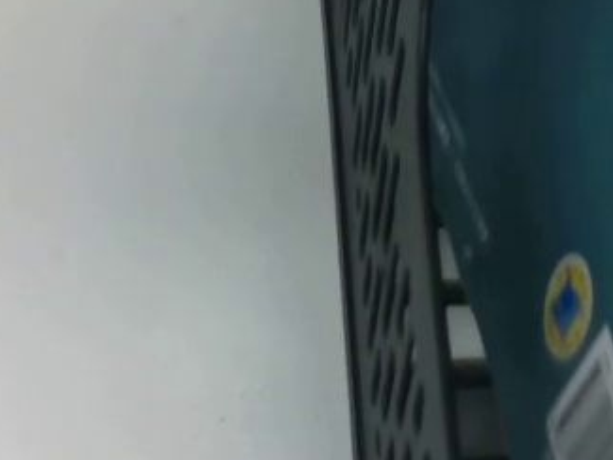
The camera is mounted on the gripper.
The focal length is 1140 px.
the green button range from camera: not in frame
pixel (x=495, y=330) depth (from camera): 24.4 centimetres
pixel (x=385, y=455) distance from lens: 27.5 centimetres
